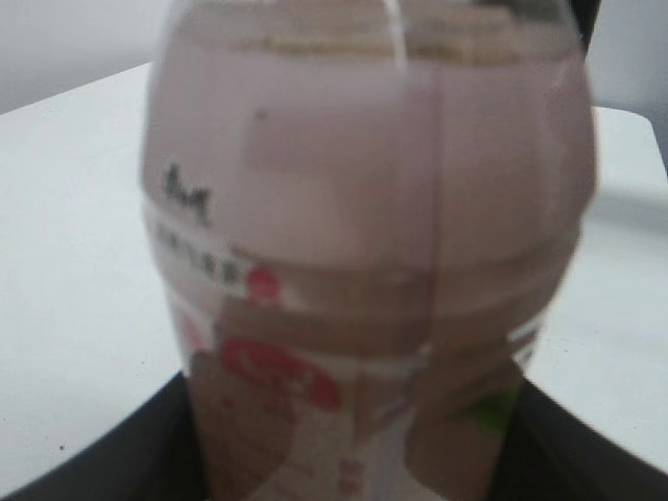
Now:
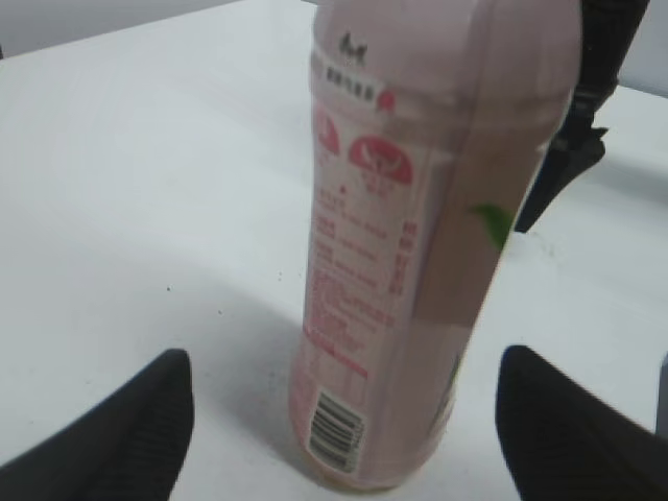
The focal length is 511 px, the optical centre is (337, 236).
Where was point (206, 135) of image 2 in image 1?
[125, 212]
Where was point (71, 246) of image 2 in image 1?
out of view
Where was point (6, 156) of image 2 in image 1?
out of view
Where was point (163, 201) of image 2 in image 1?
[74, 312]
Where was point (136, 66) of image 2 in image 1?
[36, 139]
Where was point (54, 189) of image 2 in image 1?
out of view
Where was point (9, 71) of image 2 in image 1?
out of view
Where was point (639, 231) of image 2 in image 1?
[636, 253]
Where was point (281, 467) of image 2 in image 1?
out of view
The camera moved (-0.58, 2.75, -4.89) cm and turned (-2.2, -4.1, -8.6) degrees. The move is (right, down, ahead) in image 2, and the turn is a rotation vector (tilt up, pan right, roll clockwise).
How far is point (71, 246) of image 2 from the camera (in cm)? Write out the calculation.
Match in image 1: out of view, so can't triangulate
Estimated depth ≈ 25.2 cm
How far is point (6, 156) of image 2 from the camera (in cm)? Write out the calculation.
Match in image 1: out of view, so can't triangulate
Estimated depth ≈ 29.4 cm
